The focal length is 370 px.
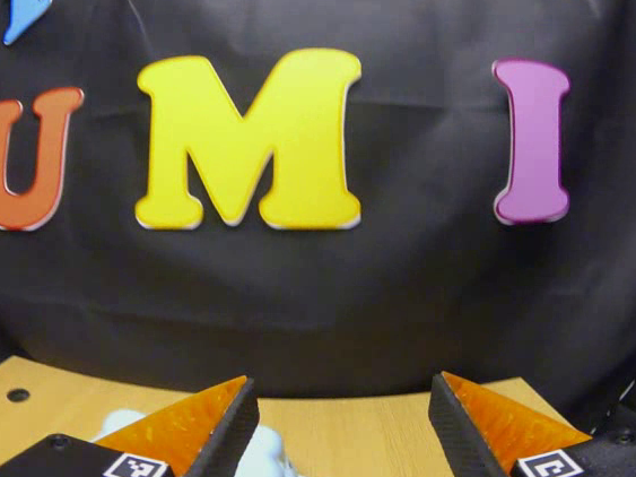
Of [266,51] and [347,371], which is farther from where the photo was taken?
[347,371]

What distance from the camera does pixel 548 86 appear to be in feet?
1.49

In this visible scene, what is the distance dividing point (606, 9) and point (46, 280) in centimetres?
126.2

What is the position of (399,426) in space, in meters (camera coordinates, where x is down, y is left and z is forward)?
(0.328, -0.116, 0.468)

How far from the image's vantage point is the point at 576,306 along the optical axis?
20.69 inches

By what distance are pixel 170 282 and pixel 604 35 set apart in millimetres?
951

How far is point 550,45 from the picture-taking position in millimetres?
444

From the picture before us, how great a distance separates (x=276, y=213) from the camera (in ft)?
1.67

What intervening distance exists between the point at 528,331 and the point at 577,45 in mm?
618

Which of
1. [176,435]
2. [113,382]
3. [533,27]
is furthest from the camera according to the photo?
[113,382]

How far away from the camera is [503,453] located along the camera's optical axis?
0.07m

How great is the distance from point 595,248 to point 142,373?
2.848 ft

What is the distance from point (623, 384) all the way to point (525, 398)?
302 millimetres

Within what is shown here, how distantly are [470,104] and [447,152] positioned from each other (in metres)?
0.10

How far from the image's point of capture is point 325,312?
0.54 meters

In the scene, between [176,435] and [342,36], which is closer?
[176,435]

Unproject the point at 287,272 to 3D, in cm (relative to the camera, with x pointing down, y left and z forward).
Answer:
(5.8, 4.6, 52.5)

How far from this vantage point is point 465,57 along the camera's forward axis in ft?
1.52

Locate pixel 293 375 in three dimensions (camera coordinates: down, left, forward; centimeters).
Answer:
(26.4, 4.6, 56.6)

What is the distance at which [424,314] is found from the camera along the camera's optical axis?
542 mm

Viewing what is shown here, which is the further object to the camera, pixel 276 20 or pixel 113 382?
pixel 113 382

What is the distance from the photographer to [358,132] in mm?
487

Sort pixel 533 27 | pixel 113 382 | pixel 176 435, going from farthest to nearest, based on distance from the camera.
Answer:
1. pixel 113 382
2. pixel 533 27
3. pixel 176 435
